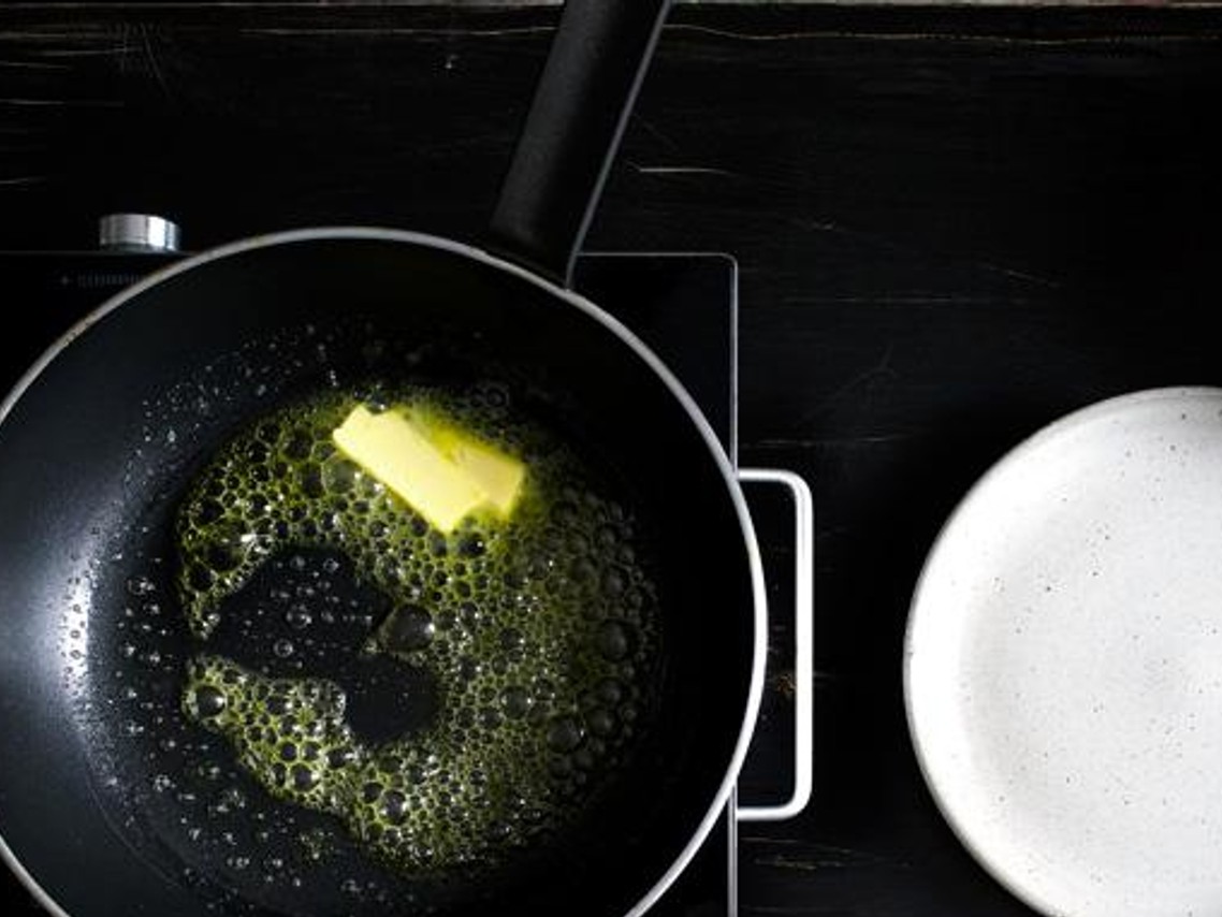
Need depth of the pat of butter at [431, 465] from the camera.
about 39 in

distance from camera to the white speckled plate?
about 40 in

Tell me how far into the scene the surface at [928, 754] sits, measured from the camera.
about 40 in

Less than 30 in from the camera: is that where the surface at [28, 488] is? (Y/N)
N

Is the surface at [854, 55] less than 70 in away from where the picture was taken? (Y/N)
Y

